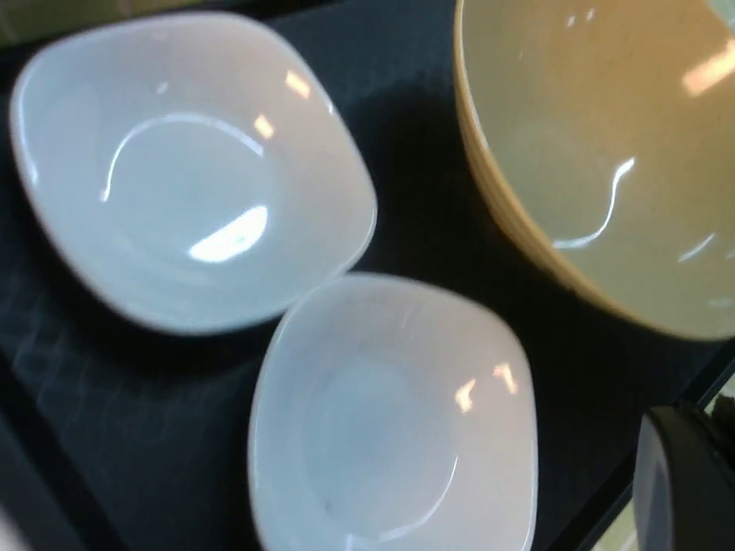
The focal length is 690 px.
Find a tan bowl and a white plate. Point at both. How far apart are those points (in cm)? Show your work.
Tan bowl: at (625, 140), depth ≈ 42.0 cm
White plate: at (196, 180), depth ≈ 28.8 cm
Difference in the image plane ≈ 21.7 cm
Depth difference = 42.0 − 28.8 = 13.2 cm
Straight-line distance = √(difference in the image plane² + depth difference²) = √(21.7² + 13.2²) = 25.4 cm
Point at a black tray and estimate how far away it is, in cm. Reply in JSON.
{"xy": [138, 392], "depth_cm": 25.6}
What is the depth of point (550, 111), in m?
0.409
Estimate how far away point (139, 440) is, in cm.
25.1
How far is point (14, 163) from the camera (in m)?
0.262
